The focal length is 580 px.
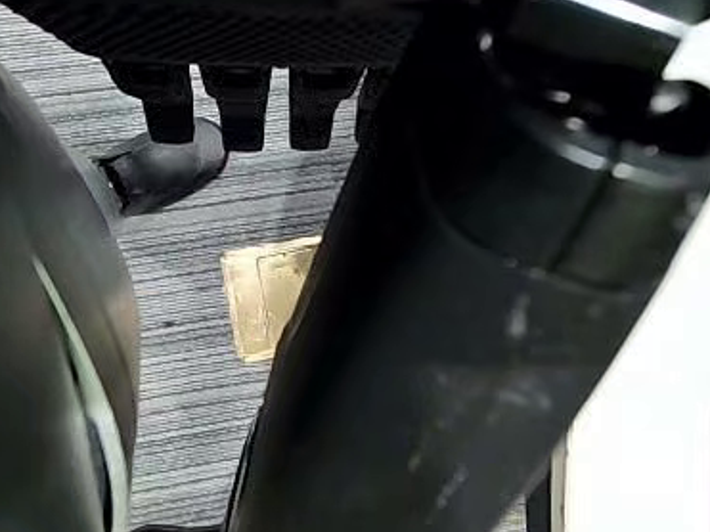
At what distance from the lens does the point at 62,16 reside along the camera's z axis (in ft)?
0.22

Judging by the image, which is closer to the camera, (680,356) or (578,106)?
(578,106)

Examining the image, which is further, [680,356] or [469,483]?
[680,356]

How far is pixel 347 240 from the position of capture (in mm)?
64

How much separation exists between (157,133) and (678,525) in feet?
0.76

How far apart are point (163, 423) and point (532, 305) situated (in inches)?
23.27

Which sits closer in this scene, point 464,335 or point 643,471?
point 464,335

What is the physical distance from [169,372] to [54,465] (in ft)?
1.75

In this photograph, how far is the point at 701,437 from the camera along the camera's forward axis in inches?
9.29

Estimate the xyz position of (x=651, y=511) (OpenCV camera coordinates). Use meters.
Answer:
(0.108, 0.090, 0.234)

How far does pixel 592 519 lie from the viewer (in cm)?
22.7

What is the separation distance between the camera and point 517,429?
0.07 m

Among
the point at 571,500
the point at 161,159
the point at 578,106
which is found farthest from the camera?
the point at 161,159

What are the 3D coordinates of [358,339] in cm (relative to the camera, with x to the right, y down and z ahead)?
(0.0, 0.8, 6.4)

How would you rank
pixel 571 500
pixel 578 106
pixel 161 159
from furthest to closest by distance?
pixel 161 159
pixel 571 500
pixel 578 106

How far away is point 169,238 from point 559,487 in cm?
44.5

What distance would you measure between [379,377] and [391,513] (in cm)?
2.1

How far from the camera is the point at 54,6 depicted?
0.07 meters

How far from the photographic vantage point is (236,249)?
1.925 ft

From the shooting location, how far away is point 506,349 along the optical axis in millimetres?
61

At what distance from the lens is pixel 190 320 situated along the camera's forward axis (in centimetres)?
58.4

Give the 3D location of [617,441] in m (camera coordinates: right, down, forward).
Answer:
(0.093, 0.062, 0.226)

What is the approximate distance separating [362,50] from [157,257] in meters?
0.54
